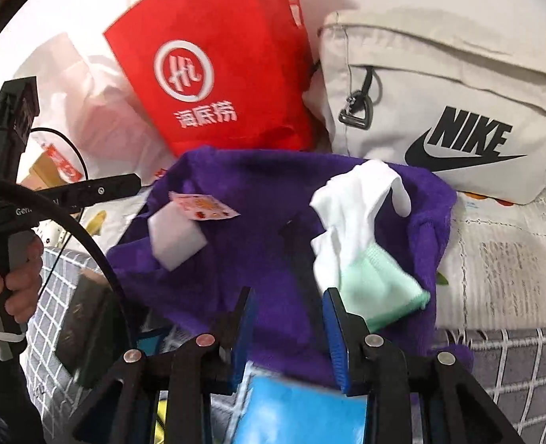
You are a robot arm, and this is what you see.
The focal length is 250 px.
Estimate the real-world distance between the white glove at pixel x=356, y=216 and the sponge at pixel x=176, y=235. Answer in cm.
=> 17
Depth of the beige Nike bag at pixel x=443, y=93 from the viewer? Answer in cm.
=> 16
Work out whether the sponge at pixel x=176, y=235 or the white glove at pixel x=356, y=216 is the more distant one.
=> sponge
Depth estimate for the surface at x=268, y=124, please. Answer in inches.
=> 10
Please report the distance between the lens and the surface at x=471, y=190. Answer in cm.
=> 21
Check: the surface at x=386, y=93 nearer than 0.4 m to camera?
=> yes
